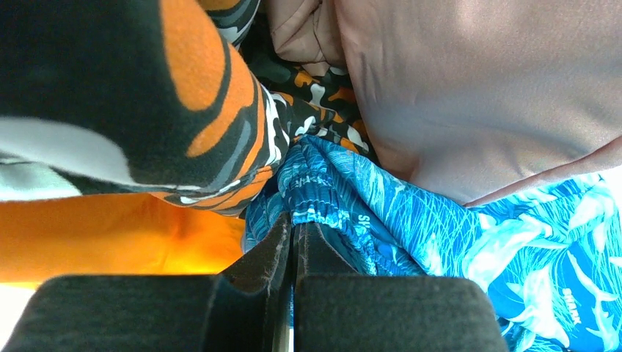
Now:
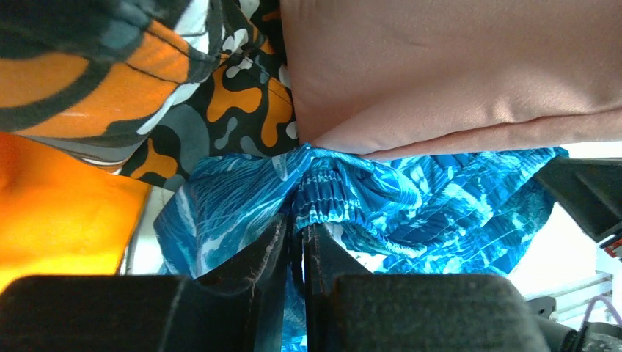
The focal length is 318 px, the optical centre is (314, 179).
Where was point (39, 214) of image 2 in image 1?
[194, 249]
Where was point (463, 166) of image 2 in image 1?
hidden
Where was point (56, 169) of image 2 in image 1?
[203, 219]
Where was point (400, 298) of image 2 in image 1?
on the gripper
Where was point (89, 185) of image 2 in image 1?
[221, 228]
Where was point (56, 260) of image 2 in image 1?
hidden
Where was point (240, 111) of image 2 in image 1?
hidden
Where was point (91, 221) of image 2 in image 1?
[223, 253]
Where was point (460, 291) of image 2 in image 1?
on the gripper
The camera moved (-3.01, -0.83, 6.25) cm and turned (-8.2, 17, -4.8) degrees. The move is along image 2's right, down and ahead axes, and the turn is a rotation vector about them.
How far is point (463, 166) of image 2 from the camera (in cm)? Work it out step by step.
In image 1: hidden, so can't triangulate
Depth by eye ~ 26.5 cm
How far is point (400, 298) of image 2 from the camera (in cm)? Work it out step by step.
In image 1: it moves with the camera, so can't triangulate
Depth by eye ~ 3.4 cm
